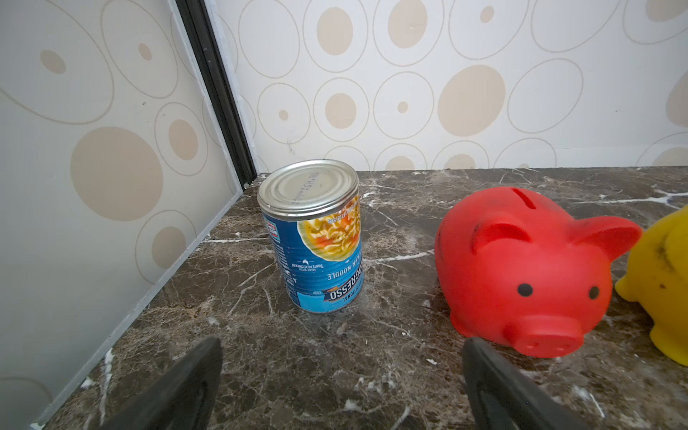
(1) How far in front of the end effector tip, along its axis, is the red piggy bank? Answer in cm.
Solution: 5.3
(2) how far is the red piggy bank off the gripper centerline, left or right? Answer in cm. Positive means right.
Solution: 10.8
